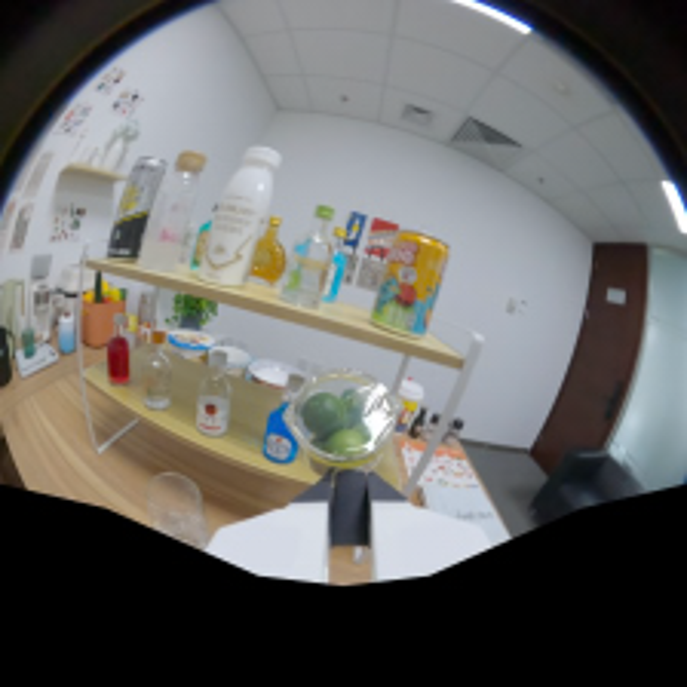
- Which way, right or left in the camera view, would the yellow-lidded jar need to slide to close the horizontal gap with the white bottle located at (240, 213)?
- Left
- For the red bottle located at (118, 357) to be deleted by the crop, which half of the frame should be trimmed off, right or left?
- Left
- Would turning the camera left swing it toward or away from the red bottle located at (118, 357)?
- Toward
